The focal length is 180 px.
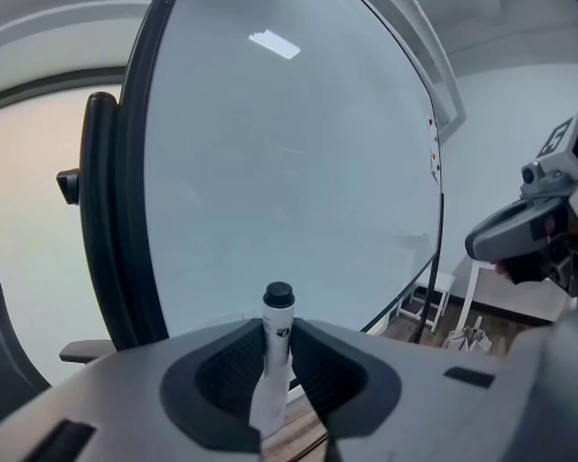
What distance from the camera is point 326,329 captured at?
3.71 inches

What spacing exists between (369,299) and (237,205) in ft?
0.99

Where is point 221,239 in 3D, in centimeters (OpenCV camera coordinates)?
(-5.3, 0.6, 13.5)

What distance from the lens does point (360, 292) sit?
0.29 metres

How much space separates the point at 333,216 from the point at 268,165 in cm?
10.6

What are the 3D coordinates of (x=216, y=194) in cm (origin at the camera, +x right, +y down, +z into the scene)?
(-5.6, -2.8, 12.8)

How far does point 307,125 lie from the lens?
0.585ft

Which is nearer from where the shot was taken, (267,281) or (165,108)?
(165,108)

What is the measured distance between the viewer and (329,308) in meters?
0.23

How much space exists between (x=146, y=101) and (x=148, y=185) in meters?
0.06

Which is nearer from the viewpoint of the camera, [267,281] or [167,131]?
[167,131]

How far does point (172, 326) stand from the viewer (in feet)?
0.37

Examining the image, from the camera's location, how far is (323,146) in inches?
7.71

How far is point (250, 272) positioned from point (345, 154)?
19.0 centimetres

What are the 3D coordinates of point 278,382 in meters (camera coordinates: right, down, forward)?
(-0.006, 0.118, 0.113)

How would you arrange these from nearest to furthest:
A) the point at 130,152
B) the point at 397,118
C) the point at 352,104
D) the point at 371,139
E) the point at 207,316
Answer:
the point at 130,152, the point at 207,316, the point at 352,104, the point at 371,139, the point at 397,118

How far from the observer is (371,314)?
1.094 feet

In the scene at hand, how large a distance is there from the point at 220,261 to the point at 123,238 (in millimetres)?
74

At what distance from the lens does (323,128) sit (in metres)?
0.19

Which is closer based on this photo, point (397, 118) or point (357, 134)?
point (357, 134)

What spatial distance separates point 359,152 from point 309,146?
0.354 ft

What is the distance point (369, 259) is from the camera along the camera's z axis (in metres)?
0.29

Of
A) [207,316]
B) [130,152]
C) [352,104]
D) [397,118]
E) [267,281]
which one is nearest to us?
[130,152]
